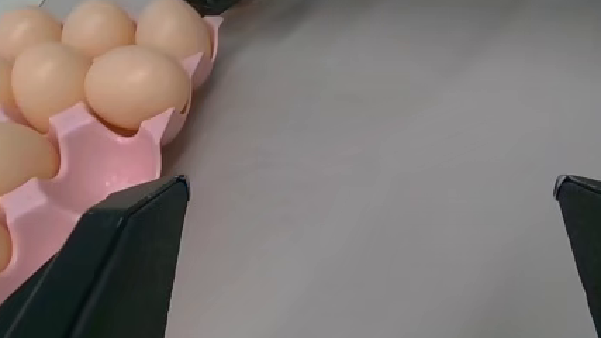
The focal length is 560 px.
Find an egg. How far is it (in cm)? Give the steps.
Pixel: (133, 83)
Edges: (88, 104), (181, 66)
Apparent span = sqrt((181 - 88)^2 + (104 - 66)^2) = 100 px
Real span: about 4.6 cm
Distance = focal length * real span / apparent span = 560 * 4.6 / 100 = 25.8 cm
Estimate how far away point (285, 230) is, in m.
0.238
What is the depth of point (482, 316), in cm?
19.8
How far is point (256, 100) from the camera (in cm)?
29.8
